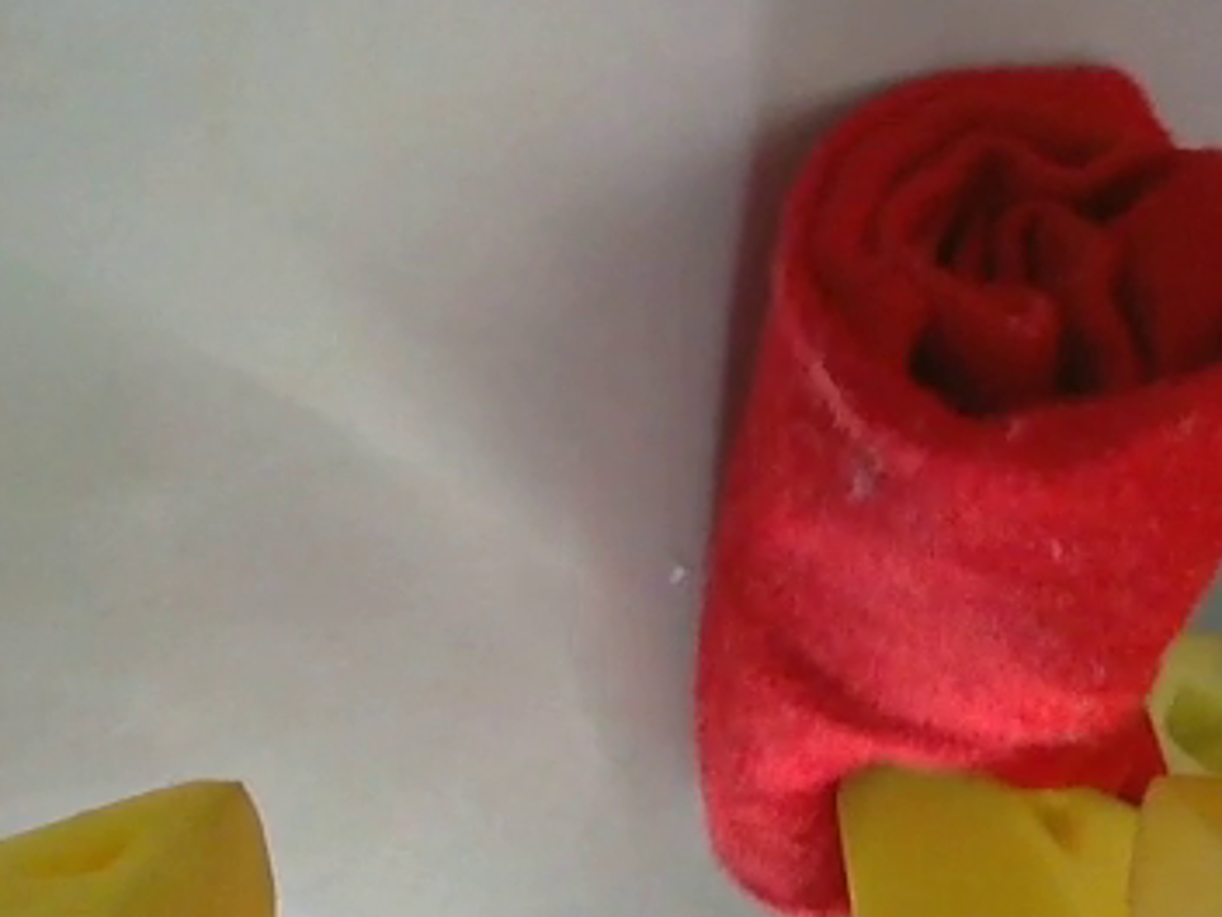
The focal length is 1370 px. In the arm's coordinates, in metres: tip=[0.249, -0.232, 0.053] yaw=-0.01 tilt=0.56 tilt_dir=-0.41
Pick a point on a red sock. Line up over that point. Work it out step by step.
Red sock: pixel (1005, 453)
Spot straight below the gripper: (486, 530)
Error right in the picture ≈ 0.033 m
Error up in the picture ≈ 0.015 m
Picture right, in the arm's axes = (cos(yaw), sin(yaw)) = (cos(-0.01), sin(-0.01)) = (1.000, -0.010)
Picture up, in the arm's axes = (-sin(yaw), cos(yaw)) = (0.010, 1.000)
Move = error right × picture right + error up × picture up = 0.033 × (1.000, -0.010) + 0.015 × (0.010, 1.000) = (0.033, 0.015) m
Goal = tip + move = (0.249, -0.232) + (0.033, 0.015) = (0.282, -0.217) m
Length of the move = √(0.033² + 0.015²) = 0.036 m
Already lined up (within 0.02 m)? 0.036 ≥ 0.02, so no
